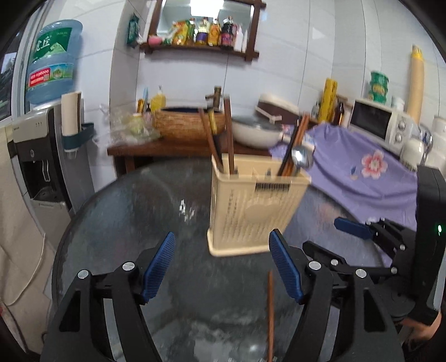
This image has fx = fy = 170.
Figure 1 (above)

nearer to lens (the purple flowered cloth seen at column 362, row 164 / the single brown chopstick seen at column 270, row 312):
The single brown chopstick.
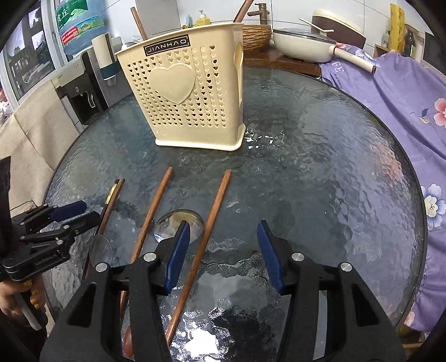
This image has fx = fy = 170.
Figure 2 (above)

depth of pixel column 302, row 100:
30.2cm.
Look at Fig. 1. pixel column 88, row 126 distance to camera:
54.3cm.
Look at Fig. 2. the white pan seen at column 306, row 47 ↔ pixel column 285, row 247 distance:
70.0cm.
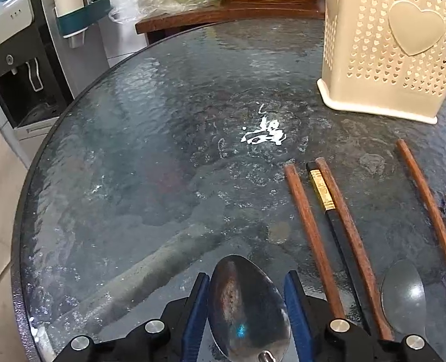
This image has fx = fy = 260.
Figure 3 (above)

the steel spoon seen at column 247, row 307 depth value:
9.8cm.
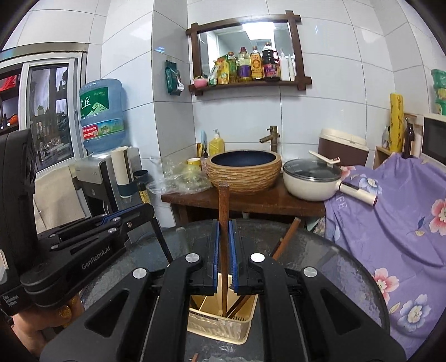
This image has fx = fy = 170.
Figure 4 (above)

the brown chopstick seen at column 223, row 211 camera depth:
11.5cm.
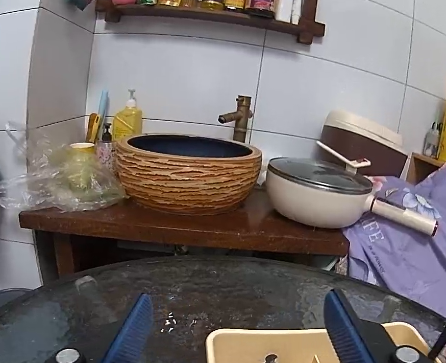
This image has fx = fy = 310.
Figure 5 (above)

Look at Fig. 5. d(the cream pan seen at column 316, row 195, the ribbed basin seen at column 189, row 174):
28.6cm.
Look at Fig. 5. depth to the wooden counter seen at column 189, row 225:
67.9cm.
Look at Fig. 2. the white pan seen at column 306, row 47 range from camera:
44.0cm.
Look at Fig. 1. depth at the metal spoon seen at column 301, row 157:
26.3cm.
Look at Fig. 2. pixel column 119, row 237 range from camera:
16.3cm.
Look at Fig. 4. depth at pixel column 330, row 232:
59.3cm.
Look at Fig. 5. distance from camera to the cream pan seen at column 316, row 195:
68.2cm.
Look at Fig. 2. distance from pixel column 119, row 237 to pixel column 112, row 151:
17.4cm.
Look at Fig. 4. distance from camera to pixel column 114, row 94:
67.9cm.
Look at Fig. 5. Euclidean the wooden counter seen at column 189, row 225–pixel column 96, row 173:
26.8cm.
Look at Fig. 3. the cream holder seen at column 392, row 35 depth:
15.0cm.
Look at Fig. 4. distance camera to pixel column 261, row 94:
95.2cm.
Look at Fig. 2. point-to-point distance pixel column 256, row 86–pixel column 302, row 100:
11.5cm.
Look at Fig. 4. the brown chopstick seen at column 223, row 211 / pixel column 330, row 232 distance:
68.7cm.
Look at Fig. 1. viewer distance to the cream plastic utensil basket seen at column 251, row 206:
23.2cm.
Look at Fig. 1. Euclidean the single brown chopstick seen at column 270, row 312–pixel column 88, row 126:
87.3cm.
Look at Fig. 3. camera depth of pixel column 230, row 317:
9.6cm.
